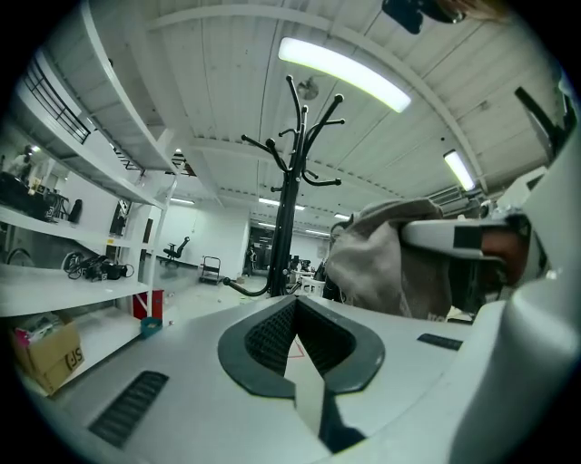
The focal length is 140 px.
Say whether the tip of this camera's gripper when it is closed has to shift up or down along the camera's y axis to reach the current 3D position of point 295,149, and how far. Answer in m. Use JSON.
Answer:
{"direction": "up", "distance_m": 0.303}

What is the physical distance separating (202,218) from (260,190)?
235.7 cm

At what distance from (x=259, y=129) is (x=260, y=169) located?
99.9cm

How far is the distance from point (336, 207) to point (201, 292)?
412.8 cm

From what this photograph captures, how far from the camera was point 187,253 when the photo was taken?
4031 mm

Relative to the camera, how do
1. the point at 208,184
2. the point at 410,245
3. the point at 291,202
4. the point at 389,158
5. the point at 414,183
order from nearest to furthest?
1. the point at 410,245
2. the point at 291,202
3. the point at 389,158
4. the point at 414,183
5. the point at 208,184

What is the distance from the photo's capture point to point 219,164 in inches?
101.22

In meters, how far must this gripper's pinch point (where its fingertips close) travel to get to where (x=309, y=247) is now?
4.46

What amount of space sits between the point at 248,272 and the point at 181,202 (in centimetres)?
350.8

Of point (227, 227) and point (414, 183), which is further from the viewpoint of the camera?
point (227, 227)

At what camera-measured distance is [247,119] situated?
1.53m

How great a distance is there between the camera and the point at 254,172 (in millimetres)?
2776

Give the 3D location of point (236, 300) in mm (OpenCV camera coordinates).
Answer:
(-1208, 1540, 2731)

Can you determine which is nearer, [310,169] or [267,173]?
[310,169]

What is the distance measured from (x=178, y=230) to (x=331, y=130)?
5273 millimetres

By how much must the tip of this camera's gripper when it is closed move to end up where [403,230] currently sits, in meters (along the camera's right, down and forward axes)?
(0.102, -0.054, 0.002)

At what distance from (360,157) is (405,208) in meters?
2.41

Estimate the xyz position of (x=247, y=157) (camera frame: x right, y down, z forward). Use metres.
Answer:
(-0.736, -1.255, 2.091)

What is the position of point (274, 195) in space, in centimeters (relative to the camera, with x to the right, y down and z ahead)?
(-45.4, -100.0, 370.1)

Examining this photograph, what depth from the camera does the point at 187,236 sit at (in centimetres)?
405.4

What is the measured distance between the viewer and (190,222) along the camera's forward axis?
13.406 feet

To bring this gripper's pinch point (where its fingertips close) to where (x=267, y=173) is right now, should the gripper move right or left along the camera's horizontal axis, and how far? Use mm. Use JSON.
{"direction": "left", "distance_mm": 511}

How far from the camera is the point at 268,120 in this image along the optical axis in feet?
5.04

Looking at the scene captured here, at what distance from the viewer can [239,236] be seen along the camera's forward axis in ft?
14.23

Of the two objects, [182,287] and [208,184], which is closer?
[182,287]

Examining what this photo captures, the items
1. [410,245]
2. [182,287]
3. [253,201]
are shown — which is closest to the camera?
[410,245]

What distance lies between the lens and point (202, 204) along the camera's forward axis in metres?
4.17
